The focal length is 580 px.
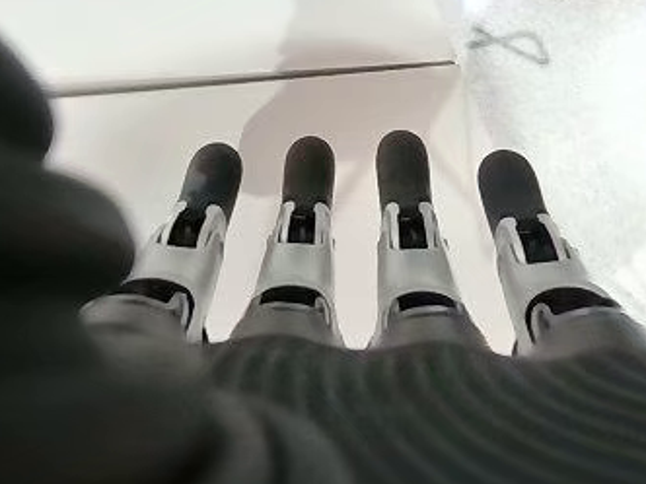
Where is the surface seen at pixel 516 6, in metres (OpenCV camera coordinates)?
(0.172, -0.209, 0.491)

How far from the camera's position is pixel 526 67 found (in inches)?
19.67

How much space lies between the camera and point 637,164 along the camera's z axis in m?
0.487

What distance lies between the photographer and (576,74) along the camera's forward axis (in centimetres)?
48.8

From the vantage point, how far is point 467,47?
1.686 feet

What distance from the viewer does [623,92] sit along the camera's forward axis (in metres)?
0.479

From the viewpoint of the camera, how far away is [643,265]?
1.654ft

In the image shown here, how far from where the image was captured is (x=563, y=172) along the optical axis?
1.674ft

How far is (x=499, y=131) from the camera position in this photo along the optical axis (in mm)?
521

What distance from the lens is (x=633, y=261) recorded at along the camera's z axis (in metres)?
0.506
